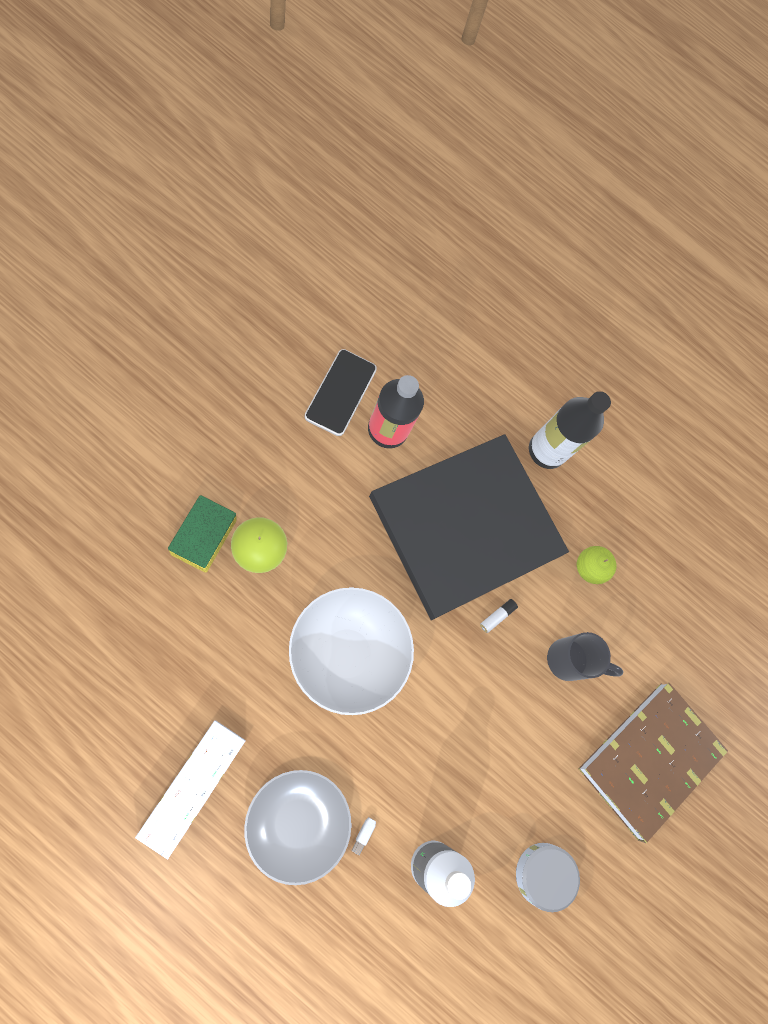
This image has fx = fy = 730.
Prompt: Find out if the bottle at 396,412 is farther than 50 cm from the camera
(Y/N)
Response: Y.

Prompt: What depth would a depth sensor at the camera report for the book at 653,761?
Response: Approx. 110.2 cm.

Prompt: What distance separates the mug at 582,656 from the camera?
Response: Approx. 115.0 cm.

